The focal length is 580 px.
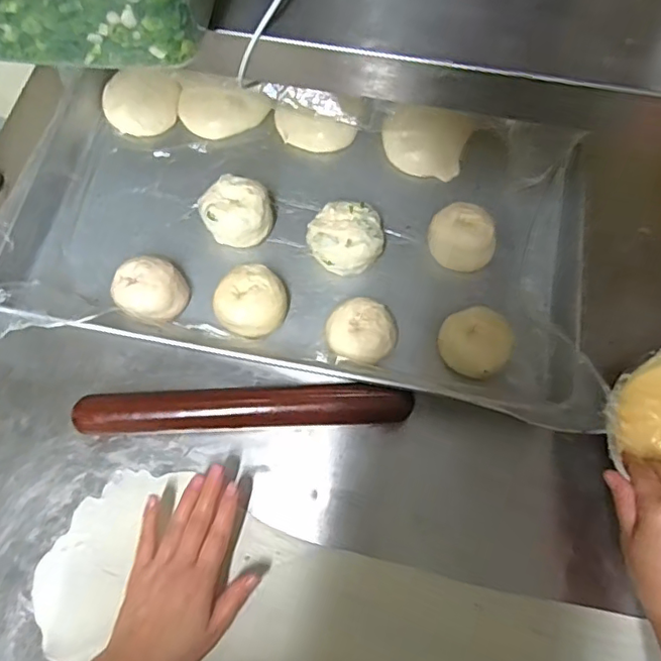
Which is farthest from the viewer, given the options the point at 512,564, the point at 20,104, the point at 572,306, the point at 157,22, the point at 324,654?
the point at 20,104

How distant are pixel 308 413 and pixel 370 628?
206 mm

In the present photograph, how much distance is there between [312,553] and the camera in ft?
1.782

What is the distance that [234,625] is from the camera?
1.696 feet

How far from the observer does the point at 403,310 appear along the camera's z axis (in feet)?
2.059

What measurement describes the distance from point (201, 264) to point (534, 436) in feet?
1.362

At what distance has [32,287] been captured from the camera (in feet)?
1.940

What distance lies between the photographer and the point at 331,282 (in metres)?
0.641

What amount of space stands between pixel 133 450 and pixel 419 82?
0.511 m

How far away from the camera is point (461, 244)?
2.029 feet

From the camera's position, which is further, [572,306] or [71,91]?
[71,91]

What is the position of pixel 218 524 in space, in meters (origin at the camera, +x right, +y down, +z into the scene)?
(-0.097, 0.167, 0.501)

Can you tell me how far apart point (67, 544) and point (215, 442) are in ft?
0.540

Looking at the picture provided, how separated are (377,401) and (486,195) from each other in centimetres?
27.4

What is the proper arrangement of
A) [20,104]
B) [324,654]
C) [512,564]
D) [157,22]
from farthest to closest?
[20,104] → [512,564] → [324,654] → [157,22]

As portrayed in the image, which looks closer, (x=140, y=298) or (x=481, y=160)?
(x=140, y=298)

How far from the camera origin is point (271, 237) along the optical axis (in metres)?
0.658

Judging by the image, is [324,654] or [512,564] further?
[512,564]

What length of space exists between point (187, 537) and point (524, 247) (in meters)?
0.444

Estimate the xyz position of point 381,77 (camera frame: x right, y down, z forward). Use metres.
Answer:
(0.059, -0.290, 0.658)

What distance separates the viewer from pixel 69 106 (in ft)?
2.210

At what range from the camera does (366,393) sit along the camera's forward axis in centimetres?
58.2

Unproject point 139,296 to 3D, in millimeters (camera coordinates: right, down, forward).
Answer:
(-195, -35, 582)
